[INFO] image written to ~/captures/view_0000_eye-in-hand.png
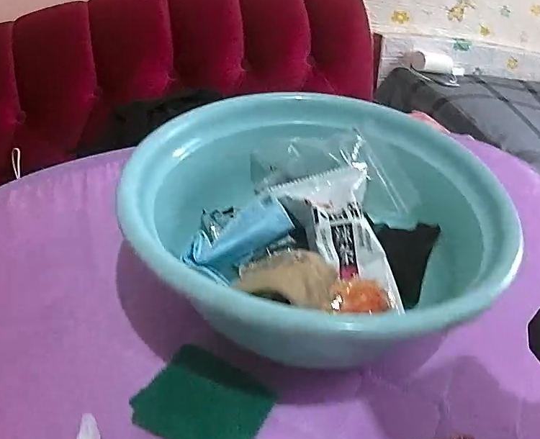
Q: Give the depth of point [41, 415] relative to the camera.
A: 234 millimeters
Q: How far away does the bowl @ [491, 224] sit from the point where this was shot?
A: 286 millimeters
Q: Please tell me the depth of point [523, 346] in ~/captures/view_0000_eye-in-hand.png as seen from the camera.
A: 298 millimeters
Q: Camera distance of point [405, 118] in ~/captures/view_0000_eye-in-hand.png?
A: 377 millimeters
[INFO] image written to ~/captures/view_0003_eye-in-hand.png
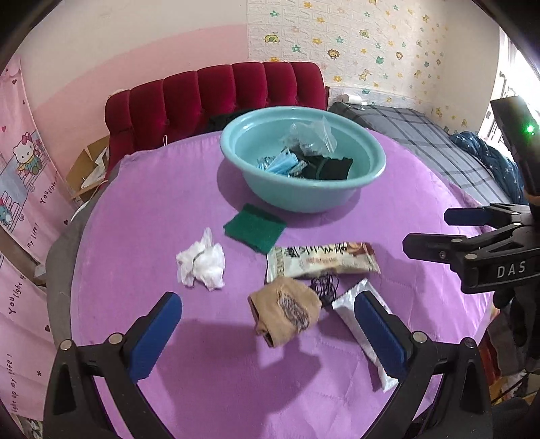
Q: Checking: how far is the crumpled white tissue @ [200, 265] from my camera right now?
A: 224 millimeters
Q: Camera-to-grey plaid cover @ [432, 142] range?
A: 1040 millimeters
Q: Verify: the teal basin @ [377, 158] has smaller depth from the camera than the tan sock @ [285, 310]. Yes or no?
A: no
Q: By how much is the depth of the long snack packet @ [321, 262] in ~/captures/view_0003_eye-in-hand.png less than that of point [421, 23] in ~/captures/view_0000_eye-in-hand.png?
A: 1105 millimeters
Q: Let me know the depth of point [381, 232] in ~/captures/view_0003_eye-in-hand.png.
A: 303 millimeters
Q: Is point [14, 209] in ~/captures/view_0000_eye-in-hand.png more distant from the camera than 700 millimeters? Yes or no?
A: no
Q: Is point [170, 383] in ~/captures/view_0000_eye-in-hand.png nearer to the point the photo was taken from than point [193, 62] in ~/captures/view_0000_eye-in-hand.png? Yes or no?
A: yes
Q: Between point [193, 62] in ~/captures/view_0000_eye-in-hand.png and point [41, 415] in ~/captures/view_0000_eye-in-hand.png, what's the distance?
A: 943 millimeters
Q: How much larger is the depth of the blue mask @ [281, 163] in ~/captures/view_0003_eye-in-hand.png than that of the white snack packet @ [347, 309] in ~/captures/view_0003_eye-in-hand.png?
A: 119 millimeters
